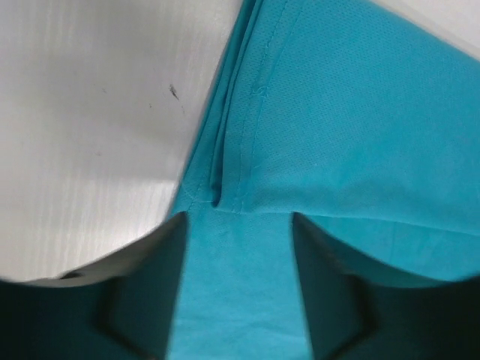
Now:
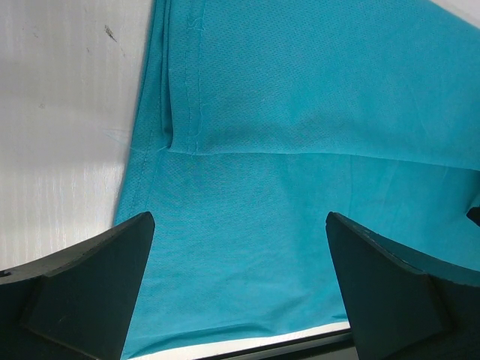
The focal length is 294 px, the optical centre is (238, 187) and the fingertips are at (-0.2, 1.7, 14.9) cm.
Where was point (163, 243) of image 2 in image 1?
[192, 287]
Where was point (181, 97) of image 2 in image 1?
[234, 159]
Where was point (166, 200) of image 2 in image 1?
[202, 248]
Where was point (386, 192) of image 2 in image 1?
[427, 259]
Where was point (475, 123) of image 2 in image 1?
out of view
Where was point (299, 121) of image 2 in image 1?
[348, 186]
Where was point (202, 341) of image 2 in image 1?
out of view
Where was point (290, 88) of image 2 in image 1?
[344, 155]
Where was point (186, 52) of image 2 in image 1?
[245, 116]
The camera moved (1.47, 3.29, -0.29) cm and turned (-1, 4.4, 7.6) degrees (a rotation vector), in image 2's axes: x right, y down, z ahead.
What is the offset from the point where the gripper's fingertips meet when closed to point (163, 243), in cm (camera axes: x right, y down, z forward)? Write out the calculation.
Match in image 1: (192, 287)
Lens distortion: small
Corrected for the turn = (192, 287) rotated by (1, -4.4, -7.6) degrees = (182, 289)
Shift in y = 289 − 243 = 46 px
Pixels from centre = 289 − 187 = 102 px
Depth = (focal length × move down − pixels from centre × move ahead) ÷ shift = (294 × 3.29 − 102 × (-0.29)) ÷ 46 = (967.26 − (-29.58)) ÷ 46 = 996.84 ÷ 46 = 21.7 cm
Right of the camera = (x − centre x) × depth ÷ focal length = (163 − 238) × 21.7 ÷ 294 = -5.5 cm
Down from the camera = (y − centre y) × depth ÷ focal length = (243 − 187) × 21.7 ÷ 294 = 4.1 cm
From the fingertips = (right, down, depth) − fingertips = (-5.5, 4.1, 21.7) − (-0.2, 1.7, 14.9) = (-5.3, 2.4, 6.8) cm
Between the fingers? no
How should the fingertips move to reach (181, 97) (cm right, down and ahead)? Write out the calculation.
Match in image 1: (234, 159)
Lens distortion: small
Corrected for the turn = (234, 159) rotated by (1, -4.4, -7.6) degrees = (207, 156)
Shift in y = 156 − 97 = 59 px
Pixels from centre = 156 − 187 = -31 px
Depth = (focal length × move down − pixels from centre × move ahead) ÷ shift = (294 × 3.29 − (-31) × (-0.29)) ÷ 59 = (967.26 − 8.99) ÷ 59 = 958.27 ÷ 59 = 16.2 cm
Right of the camera = (x − centre x) × depth ÷ focal length = (181 − 238) × 16.2 ÷ 294 = -3.1 cm
Down from the camera = (y − centre y) × depth ÷ focal length = (97 − 187) × 16.2 ÷ 294 = -5.0 cm
From the fingertips = (right, down, depth) − fingertips = (-3.1, -5.0, 16.2) − (-0.2, 1.7, 14.9) = (-2.9, -6.7, 1.3) cm
Between the fingers? no
